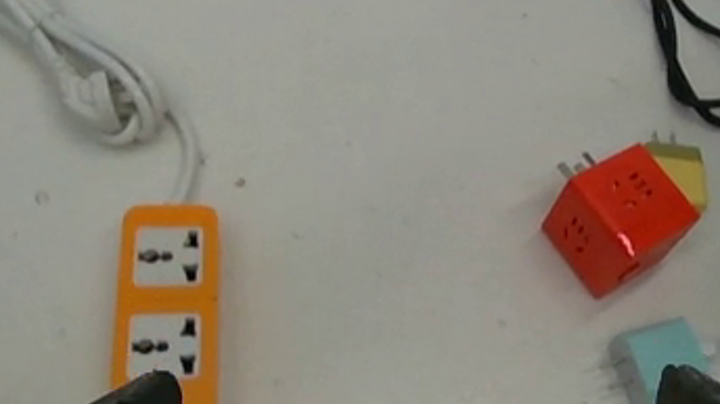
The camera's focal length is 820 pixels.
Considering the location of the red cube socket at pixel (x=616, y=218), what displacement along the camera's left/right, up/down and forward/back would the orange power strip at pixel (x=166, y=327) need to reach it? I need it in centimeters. 23.1 centimeters to the right / 5.5 centimeters up / 5.4 centimeters forward
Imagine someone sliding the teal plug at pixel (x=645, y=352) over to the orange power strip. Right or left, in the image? Left
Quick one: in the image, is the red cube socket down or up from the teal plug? Up
